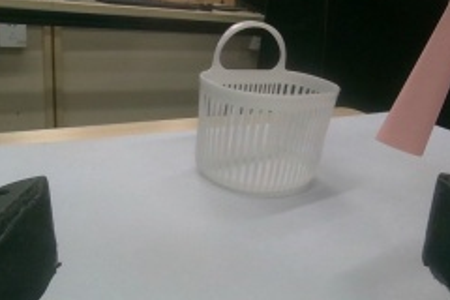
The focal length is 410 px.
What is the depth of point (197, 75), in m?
1.77
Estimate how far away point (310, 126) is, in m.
0.35
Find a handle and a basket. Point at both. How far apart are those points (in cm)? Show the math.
Handle: at (244, 25), depth ≈ 37.7 cm
Basket: at (267, 107), depth ≈ 32.7 cm
Offset across the image ≈ 8.5 cm
Depth offset = 37.7 − 32.7 = 5.0 cm
Total distance = √(offset across the image² + depth offset²) = √(8.5² + 5.0²) = 9.9 cm
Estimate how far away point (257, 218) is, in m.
0.33
